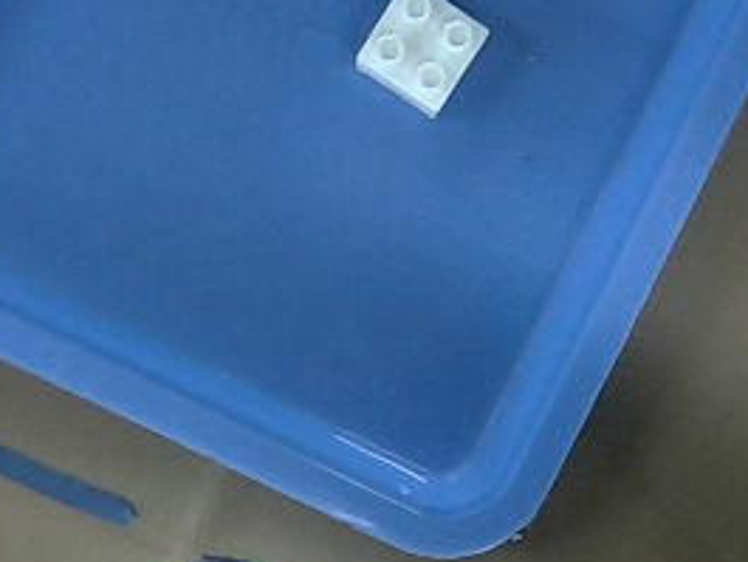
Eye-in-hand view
Question: Give your best guess for how wide the white block at (421, 46) is. [mm] Roughly is fine. Format: JSON
Answer: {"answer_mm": 31}

